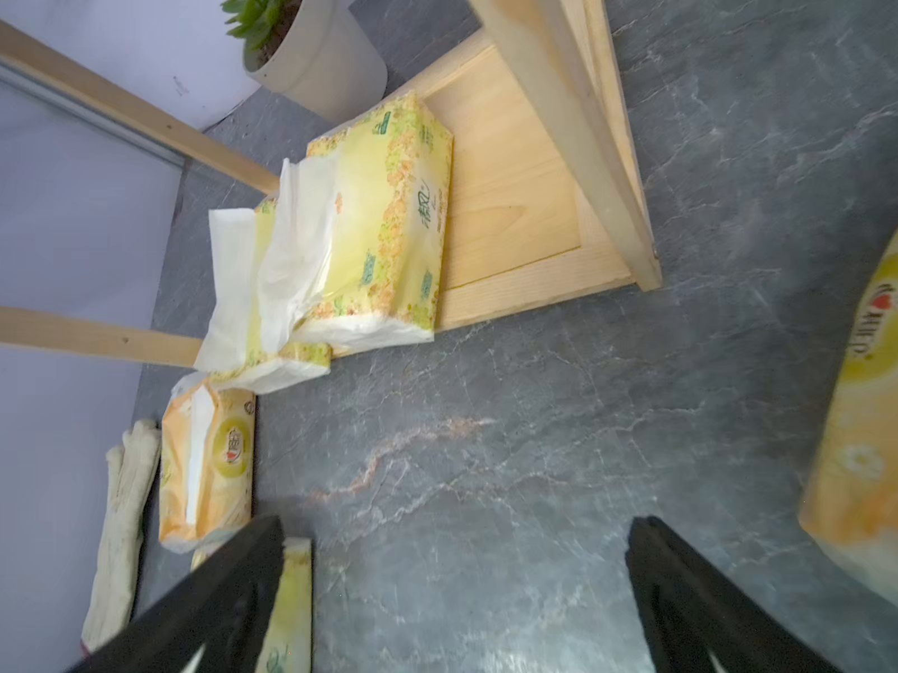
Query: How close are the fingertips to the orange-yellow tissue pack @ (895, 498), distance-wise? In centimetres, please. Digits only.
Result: 12.1
